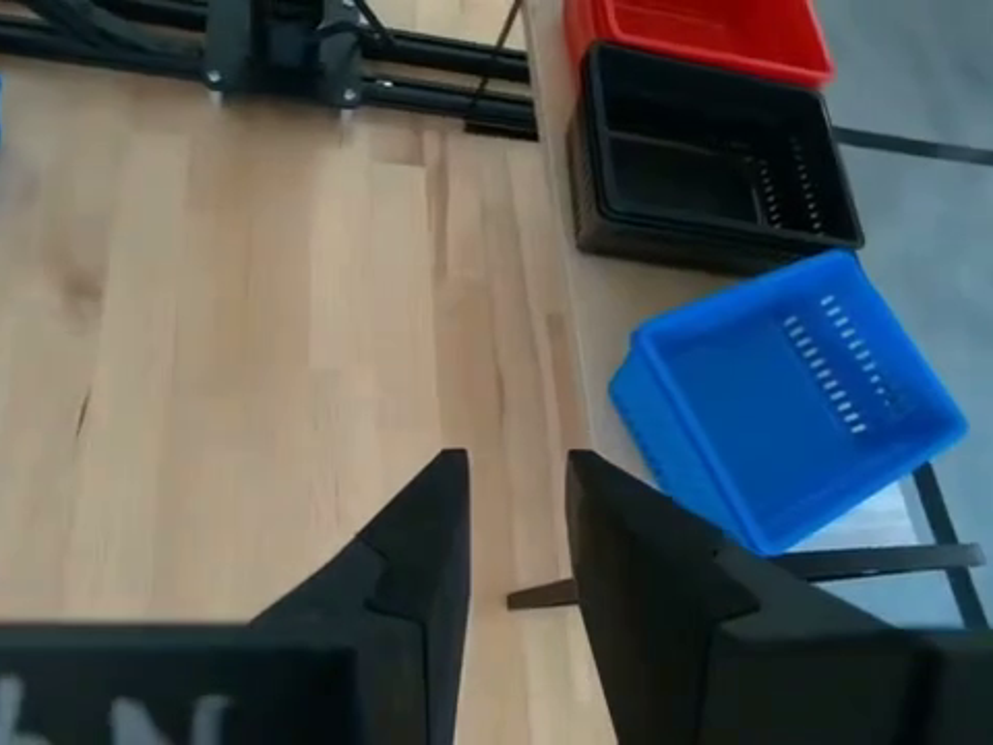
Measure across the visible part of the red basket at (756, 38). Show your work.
True size ≈ 16.7 cm
Edge pixels: (569, 44), (824, 44)
Size in pixels = 824 − 569 = 255 px
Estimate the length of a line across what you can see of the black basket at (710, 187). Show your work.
True size ≈ 12.2 cm
Edge pixels: (703, 266), (733, 73)
Size in pixels = √((733 − 703)² + (266 − 73)²) = 195 px
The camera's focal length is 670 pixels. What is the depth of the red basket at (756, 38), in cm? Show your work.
Distance = focal length × true size / size in pixels = 670 × 16.7 / 255 = 43.9 cm
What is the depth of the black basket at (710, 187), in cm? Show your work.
Distance = focal length × true size / size in pixels = 670 × 12.2 / 195 = 41.9 cm
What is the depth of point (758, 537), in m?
0.290
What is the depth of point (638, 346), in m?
0.323
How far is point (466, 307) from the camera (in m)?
0.542
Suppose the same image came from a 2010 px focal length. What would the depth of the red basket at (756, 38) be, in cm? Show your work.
Distance = focal length × true size / size in pixels = 2010 × 16.7 / 255 = 131.6 cm
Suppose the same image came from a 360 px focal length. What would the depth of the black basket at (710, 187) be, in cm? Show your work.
Distance = focal length × true size / size in pixels = 360 × 12.2 / 195 = 22.5 cm
